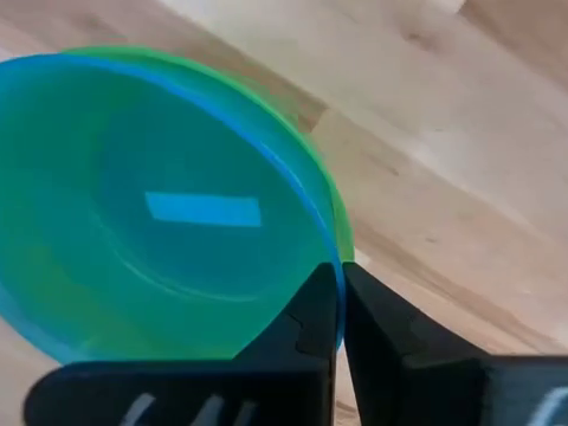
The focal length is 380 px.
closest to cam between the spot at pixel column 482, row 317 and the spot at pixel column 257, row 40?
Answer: The spot at pixel column 257, row 40.
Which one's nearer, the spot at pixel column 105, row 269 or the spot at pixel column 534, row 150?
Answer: The spot at pixel column 534, row 150.
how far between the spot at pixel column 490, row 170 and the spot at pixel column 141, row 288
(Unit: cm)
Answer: 14.0 centimetres.
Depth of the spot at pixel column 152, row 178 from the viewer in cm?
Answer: 14.3 centimetres.
